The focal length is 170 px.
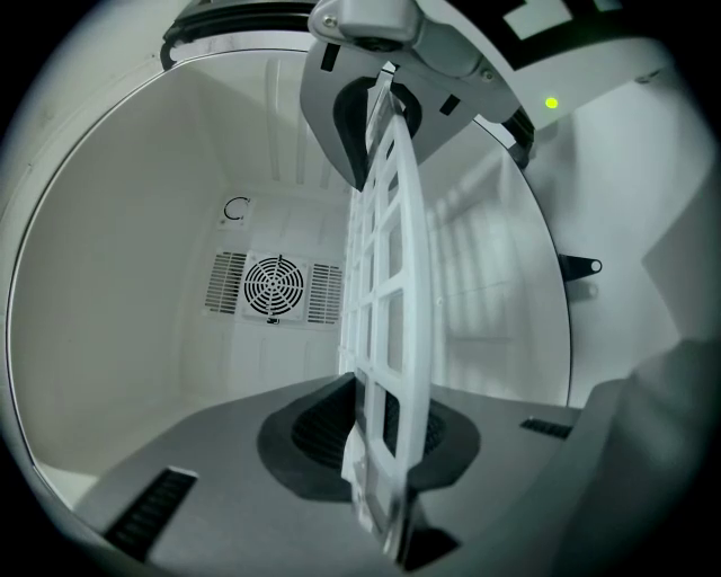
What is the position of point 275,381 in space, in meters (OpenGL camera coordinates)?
(-0.113, -0.123, -0.194)

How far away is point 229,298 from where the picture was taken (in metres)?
0.195

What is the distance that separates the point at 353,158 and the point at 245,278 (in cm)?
20.0

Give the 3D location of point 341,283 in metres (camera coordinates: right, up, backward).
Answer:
(-0.028, 0.007, -0.248)

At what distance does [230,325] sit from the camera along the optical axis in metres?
0.190

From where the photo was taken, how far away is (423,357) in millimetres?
56

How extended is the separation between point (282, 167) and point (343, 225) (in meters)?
0.132

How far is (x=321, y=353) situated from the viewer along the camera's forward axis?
220mm

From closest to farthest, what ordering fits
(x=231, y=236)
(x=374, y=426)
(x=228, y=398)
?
(x=374, y=426)
(x=228, y=398)
(x=231, y=236)

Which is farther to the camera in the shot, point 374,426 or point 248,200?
point 248,200

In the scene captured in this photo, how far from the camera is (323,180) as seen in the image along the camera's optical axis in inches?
9.63

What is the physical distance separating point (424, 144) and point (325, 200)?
215mm

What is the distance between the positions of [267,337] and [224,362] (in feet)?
0.231

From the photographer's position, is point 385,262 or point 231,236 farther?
point 231,236

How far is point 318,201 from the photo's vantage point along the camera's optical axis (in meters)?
0.261

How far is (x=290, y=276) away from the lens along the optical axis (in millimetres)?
225

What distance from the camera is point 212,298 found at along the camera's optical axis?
7.37 inches

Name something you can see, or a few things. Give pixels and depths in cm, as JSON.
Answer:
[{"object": "lattice", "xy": [388, 294], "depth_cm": 8.1}, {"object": "round fan vent", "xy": [275, 286], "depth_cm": 21.6}]
